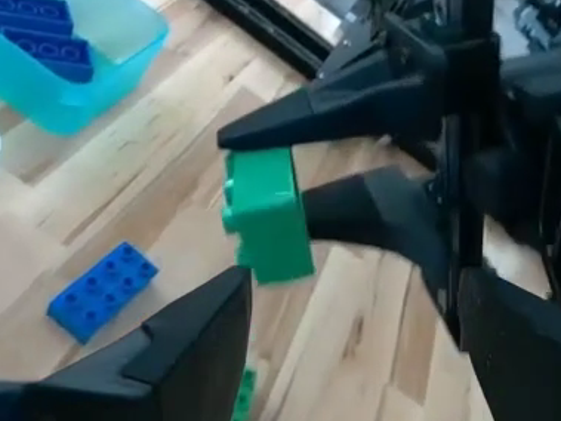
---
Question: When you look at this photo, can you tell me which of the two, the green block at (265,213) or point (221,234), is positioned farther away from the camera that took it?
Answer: The farther one is point (221,234).

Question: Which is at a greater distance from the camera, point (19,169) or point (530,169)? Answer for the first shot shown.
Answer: Point (19,169) is more distant.

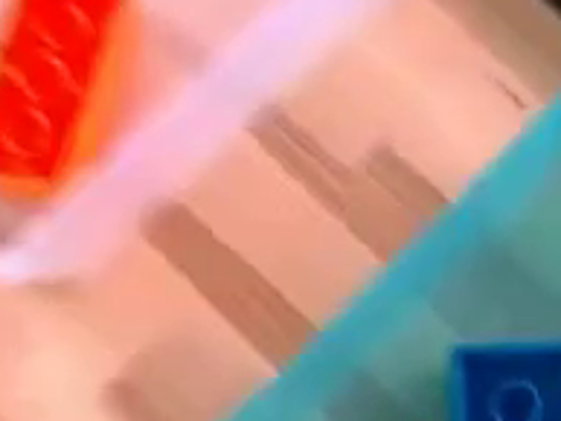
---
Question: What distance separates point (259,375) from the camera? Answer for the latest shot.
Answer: Point (259,375) sits about 272 millimeters away.

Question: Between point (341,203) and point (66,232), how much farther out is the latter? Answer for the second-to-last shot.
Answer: Looks like 152 millimeters.

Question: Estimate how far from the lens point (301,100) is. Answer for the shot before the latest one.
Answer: That's 164 millimeters.

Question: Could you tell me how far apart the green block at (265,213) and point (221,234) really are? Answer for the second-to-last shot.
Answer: Roughly 268 millimeters.

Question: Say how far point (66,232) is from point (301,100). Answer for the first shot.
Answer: Just about 242 millimeters.

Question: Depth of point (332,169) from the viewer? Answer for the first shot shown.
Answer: It's 510 millimeters away.

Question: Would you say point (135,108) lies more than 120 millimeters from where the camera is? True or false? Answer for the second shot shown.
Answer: True

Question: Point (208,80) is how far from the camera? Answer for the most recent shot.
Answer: 233 millimeters, roughly.

